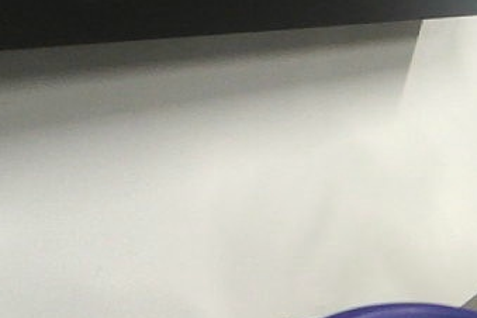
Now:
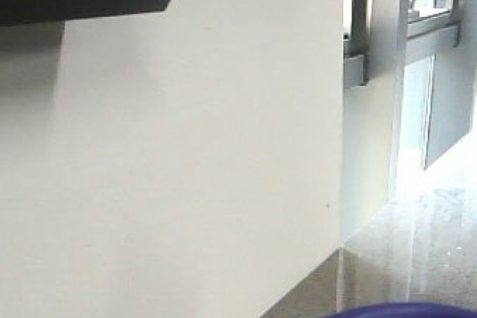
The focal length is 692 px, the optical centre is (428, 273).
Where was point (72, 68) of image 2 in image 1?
[420, 55]
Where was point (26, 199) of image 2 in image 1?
[377, 154]
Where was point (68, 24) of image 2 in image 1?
[428, 21]
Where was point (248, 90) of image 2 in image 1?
out of view
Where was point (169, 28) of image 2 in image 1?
out of view
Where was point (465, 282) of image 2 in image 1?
out of view
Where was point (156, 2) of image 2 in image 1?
out of view
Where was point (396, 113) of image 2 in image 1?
out of view
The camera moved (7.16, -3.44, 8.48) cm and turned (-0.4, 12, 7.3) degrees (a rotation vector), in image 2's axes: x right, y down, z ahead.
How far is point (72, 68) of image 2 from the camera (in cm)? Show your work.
Match in image 1: (420, 55)
Lens distortion: small
With the camera's turn undone = (420, 55) rotated by (0.4, -12, -7.3) degrees = (243, 56)
Shift in x = 243 − 72 = 171 px
Pixels from centre = 243 − 428 = -185 px
Depth = (focal length × move right − pixels from centre × move ahead) ÷ shift = (692 × 7.16 − (-185) × 8.48) ÷ 171 = (4954.72 − (-1568.8)) ÷ 171 = 6523.52 ÷ 171 = 38.1 cm
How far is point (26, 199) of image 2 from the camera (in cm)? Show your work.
Match in image 1: (377, 154)
Lens distortion: small
With the camera's turn undone = (377, 154) rotated by (0.4, -12, -7.3) degrees = (211, 161)
Shift in x = 211 − 26 = 185 px
Pixels from centre = 211 − 428 = -217 px
Depth = (focal length × move right − pixels from centre × move ahead) ÷ shift = (692 × 7.16 − (-217) × 8.48) ÷ 185 = (4954.72 − (-1840.16)) ÷ 185 = 6794.88 ÷ 185 = 36.7 cm
